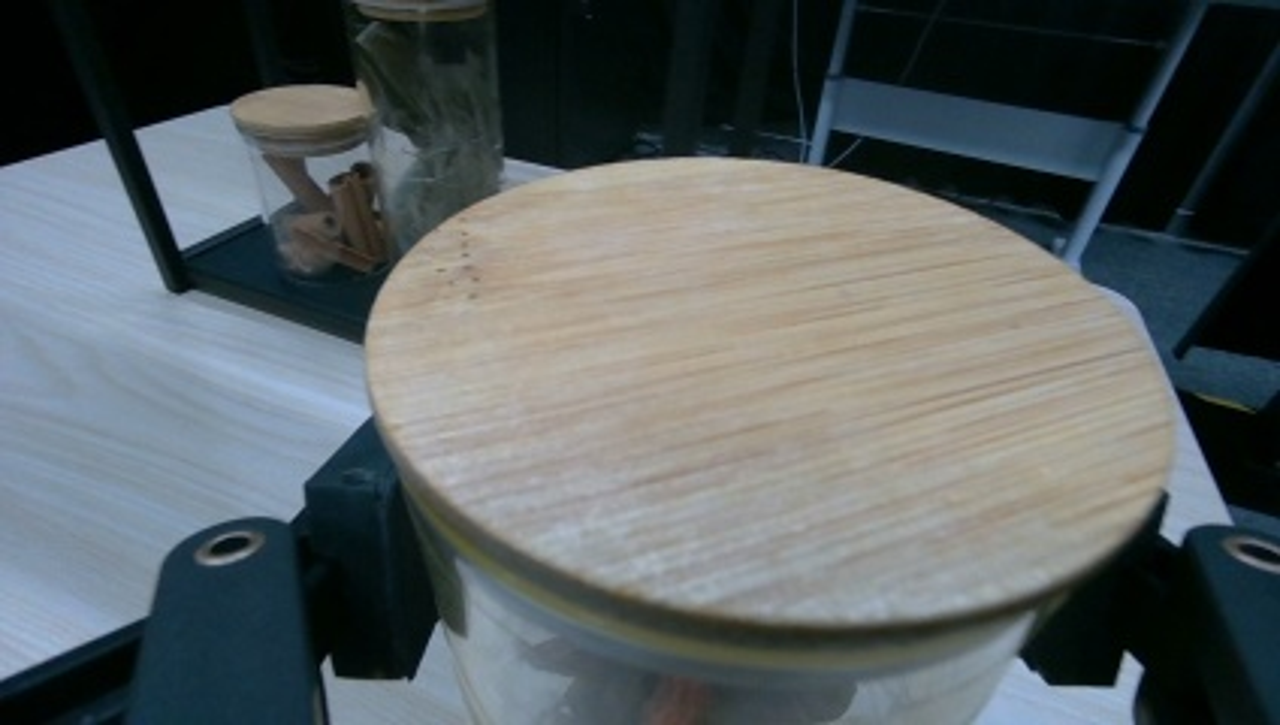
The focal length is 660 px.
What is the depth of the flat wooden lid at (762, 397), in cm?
6.5
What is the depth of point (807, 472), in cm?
5.7
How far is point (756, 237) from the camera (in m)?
0.087
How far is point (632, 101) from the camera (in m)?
2.189
